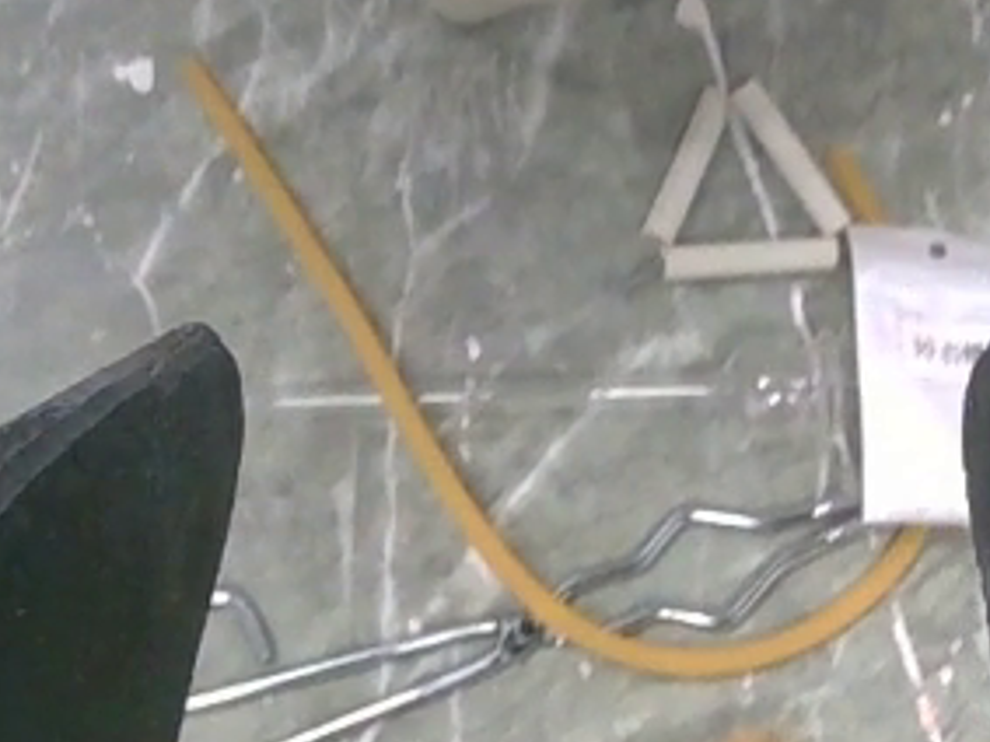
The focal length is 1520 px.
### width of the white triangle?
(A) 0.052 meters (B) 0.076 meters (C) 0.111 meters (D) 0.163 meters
A

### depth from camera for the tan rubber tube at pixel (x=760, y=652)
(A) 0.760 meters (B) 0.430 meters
B

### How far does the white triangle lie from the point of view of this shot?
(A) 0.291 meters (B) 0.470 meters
B

